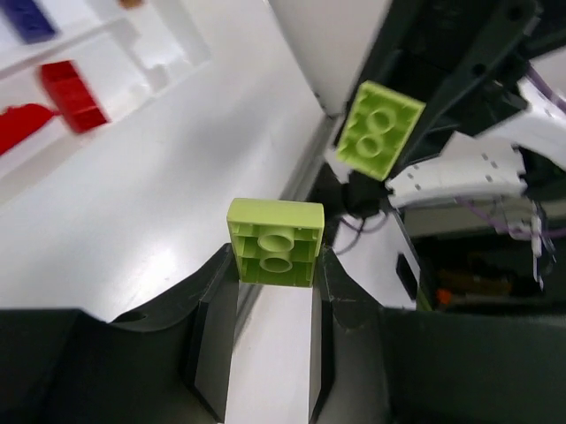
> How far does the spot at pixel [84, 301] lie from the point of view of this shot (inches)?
approx. 12.3 inches
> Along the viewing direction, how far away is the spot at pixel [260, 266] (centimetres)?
approx. 11.5 centimetres
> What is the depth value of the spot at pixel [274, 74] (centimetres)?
approx. 64.6 centimetres
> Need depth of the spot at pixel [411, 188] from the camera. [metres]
approx. 0.556 metres
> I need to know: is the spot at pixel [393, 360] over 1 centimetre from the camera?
yes
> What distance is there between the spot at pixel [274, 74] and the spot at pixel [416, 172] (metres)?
approx. 0.314 metres
